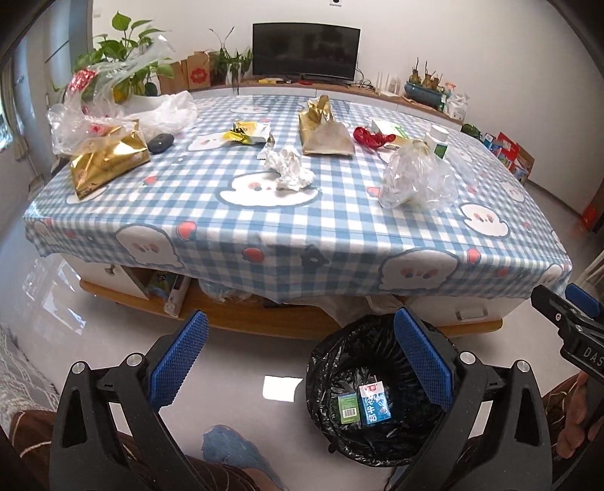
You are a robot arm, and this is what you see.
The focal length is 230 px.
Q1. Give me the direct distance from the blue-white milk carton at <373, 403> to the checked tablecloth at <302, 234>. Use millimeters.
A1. They're about 486 mm apart.

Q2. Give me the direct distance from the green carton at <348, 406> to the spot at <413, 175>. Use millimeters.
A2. They're about 508 mm apart.

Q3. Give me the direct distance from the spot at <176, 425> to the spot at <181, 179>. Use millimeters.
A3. They're about 594 mm apart.

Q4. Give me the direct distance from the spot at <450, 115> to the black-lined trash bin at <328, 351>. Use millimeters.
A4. They're about 1818 mm apart.

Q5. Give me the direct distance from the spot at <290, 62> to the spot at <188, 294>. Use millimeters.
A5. They're about 1592 mm apart.

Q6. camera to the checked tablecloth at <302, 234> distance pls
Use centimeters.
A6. I'd say 23.2 cm.

